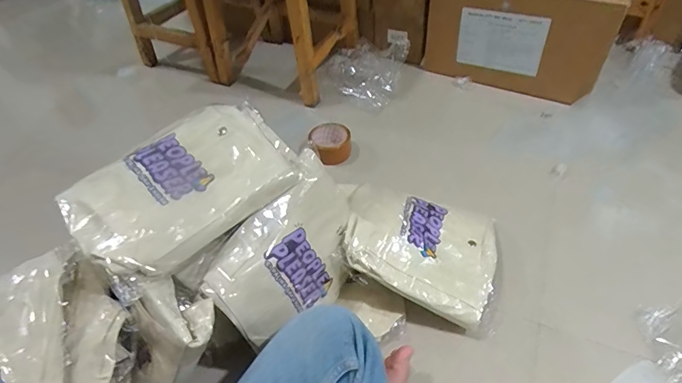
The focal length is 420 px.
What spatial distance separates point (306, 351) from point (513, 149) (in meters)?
0.832

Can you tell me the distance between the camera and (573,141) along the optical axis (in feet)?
3.369

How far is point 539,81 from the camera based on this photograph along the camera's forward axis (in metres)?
1.031

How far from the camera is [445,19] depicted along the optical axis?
3.479 ft

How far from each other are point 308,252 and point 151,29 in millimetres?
987

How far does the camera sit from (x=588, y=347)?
0.645 metres

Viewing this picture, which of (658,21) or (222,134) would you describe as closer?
(222,134)

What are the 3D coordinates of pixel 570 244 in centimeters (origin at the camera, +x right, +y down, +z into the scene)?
(46.9, 10.8, 85.7)

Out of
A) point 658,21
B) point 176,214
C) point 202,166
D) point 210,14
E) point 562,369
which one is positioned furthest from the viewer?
point 658,21

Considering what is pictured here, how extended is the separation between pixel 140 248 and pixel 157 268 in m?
0.030

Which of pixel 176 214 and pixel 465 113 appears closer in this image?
pixel 176 214

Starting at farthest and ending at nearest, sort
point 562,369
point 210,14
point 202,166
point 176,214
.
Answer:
1. point 210,14
2. point 562,369
3. point 202,166
4. point 176,214

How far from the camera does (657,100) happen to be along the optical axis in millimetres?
1077

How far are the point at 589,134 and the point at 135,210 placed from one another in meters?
1.001

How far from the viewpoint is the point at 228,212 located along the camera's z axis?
524 mm

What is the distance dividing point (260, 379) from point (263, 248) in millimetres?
160

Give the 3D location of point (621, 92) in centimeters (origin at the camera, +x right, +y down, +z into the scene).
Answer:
(73.5, -25.9, 109.7)

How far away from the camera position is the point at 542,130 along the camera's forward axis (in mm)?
1051

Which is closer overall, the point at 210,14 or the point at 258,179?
the point at 258,179

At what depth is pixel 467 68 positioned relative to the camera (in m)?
1.114

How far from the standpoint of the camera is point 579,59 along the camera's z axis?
38.34 inches

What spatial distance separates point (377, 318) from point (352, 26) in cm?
86.3

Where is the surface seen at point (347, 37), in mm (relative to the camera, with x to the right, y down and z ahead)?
(19, -449, 1223)
